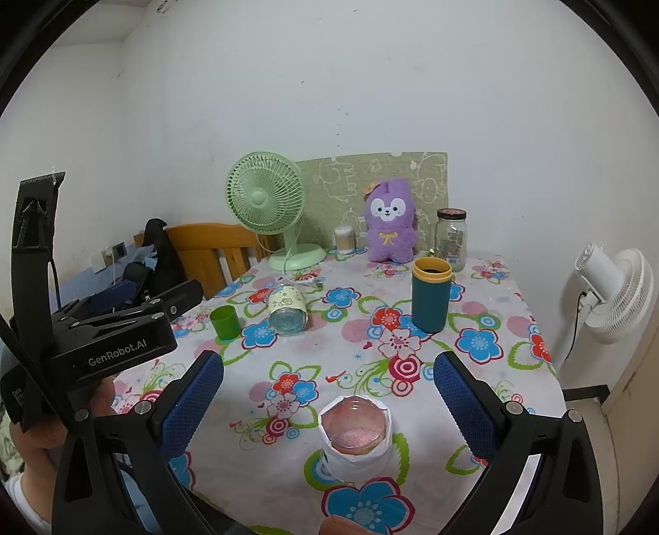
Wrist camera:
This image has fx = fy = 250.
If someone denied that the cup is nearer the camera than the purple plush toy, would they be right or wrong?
Wrong

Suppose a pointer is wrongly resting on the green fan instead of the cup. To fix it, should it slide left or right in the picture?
Right

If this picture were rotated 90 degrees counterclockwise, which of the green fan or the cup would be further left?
The green fan

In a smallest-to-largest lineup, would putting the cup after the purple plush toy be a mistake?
Yes

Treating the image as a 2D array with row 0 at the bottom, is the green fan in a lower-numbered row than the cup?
No

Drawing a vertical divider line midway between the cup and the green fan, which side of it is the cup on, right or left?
Right

